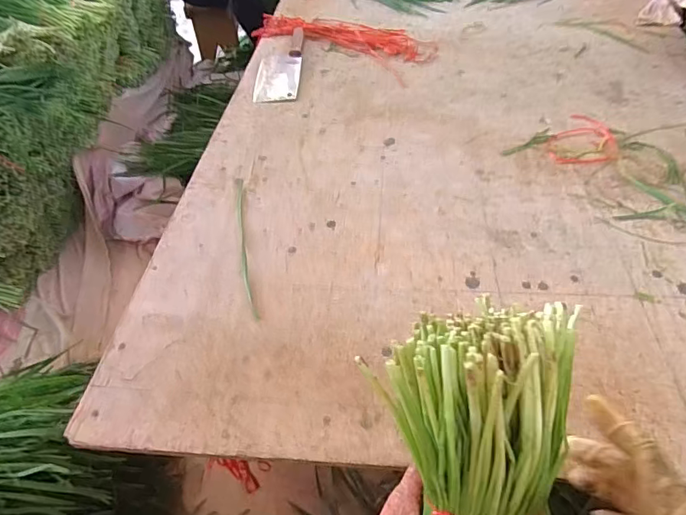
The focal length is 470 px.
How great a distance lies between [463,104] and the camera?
846 mm

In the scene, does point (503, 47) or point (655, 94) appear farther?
point (503, 47)

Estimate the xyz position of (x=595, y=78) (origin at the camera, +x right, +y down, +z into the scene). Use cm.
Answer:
(46.9, -33.2, 86.4)

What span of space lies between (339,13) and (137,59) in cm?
64.3

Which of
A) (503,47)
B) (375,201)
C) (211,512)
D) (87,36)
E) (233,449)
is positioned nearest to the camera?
(233,449)

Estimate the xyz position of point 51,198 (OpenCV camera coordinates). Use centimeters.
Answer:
(-71.3, -14.4, 113.9)

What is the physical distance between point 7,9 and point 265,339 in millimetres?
1170

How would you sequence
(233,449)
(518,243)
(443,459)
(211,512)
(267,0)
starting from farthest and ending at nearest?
1. (267,0)
2. (211,512)
3. (518,243)
4. (233,449)
5. (443,459)

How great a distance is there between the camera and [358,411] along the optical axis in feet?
1.53

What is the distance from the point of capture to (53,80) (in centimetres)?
110.1

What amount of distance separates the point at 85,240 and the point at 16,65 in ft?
1.38

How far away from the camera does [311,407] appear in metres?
0.47

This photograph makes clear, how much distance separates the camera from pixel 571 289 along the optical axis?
55.1 cm

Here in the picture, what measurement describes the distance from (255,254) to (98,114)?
2.929ft

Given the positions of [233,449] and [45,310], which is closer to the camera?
[233,449]

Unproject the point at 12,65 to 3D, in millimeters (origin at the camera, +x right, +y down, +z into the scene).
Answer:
(-715, -414, 1006)

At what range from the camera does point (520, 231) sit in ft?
2.05

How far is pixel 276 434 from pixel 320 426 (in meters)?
0.04

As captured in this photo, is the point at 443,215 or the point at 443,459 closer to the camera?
the point at 443,459

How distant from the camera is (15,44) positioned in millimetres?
1014

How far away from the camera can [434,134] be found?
30.84 inches

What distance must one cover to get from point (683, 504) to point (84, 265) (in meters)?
1.21

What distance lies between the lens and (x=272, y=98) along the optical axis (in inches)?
35.21
